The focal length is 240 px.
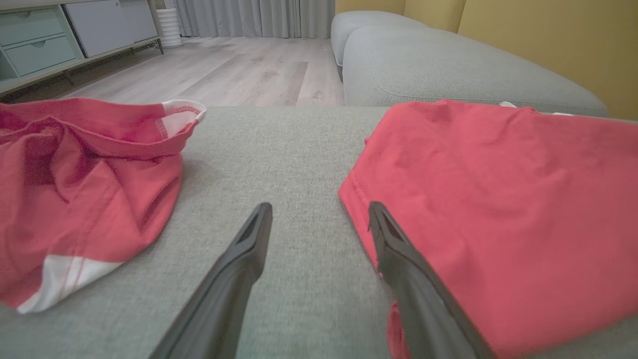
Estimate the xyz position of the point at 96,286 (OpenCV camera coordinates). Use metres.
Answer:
(-0.126, 0.053, 0.131)

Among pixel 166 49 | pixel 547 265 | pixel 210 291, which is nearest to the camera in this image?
pixel 210 291

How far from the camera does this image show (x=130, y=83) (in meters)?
1.597

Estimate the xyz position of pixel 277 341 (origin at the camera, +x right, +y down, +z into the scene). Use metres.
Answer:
(-0.020, 0.071, 0.113)

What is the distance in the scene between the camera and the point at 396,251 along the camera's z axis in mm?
81

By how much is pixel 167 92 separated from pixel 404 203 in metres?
1.737

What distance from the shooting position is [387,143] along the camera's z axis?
0.632 ft

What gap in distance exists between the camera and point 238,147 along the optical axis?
242mm

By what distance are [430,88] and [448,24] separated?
123.5 centimetres

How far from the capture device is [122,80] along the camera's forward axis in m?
1.659

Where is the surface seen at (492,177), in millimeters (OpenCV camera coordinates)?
(138, -12, 192)

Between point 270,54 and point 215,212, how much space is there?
8.265 feet

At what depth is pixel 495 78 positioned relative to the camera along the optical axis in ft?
1.760

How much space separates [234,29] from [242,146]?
361.3 centimetres

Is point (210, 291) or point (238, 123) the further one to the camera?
point (238, 123)

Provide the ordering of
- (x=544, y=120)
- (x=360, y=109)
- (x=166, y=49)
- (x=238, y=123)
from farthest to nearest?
(x=166, y=49)
(x=360, y=109)
(x=238, y=123)
(x=544, y=120)

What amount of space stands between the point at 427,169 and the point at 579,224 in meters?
0.102

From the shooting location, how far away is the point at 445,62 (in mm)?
601

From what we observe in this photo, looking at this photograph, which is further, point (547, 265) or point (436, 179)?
point (436, 179)

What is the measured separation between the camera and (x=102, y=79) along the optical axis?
66.19 inches

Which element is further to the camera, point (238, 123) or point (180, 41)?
point (180, 41)

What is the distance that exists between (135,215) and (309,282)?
11.9 centimetres

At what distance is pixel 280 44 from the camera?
2676 mm
